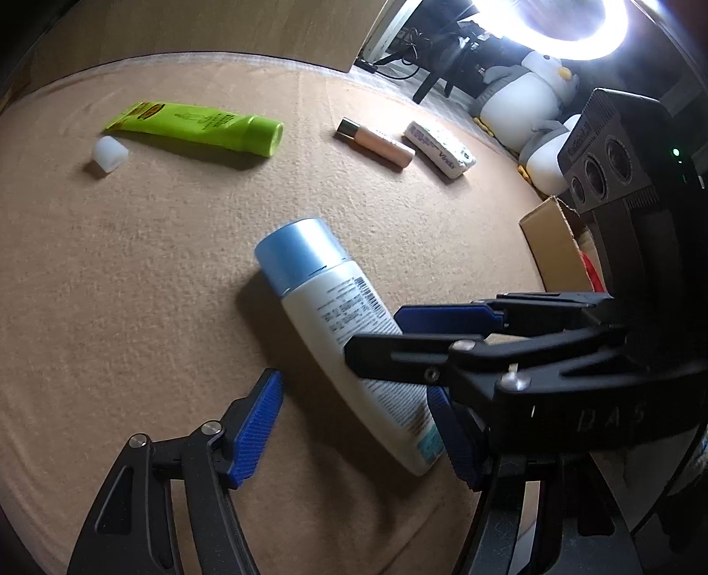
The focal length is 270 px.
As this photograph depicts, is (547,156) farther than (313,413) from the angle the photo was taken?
Yes

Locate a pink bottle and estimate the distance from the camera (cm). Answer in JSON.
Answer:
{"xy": [376, 141], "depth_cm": 20.5}

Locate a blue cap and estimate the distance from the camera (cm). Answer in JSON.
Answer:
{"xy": [304, 254], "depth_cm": 11.5}

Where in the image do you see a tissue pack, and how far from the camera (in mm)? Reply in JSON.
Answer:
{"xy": [439, 147], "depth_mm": 238}

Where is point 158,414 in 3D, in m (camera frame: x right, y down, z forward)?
(-0.088, 0.050, 0.091)

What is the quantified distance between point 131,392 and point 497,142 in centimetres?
64.5

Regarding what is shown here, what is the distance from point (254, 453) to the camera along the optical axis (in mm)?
77

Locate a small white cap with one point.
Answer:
[109, 153]

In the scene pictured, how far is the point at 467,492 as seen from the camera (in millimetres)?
139

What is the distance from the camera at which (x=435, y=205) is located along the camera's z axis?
227 mm

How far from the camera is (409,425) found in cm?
11.5

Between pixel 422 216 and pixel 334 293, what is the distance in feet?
0.44

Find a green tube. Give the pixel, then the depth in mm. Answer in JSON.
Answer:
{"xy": [200, 125], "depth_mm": 137}

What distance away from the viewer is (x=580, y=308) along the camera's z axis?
9.6 centimetres

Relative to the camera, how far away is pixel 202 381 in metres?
0.11

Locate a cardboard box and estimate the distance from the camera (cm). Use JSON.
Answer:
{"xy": [553, 247], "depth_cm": 26.0}

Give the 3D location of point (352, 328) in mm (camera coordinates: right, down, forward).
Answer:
(-2, 11, 114)

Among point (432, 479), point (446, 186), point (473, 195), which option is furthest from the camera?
point (473, 195)

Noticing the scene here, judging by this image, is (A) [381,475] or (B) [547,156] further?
(B) [547,156]

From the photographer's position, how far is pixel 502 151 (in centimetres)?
42.5

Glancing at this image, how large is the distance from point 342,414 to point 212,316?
0.08 m

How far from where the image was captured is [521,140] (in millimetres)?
405

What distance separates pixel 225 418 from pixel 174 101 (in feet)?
0.83
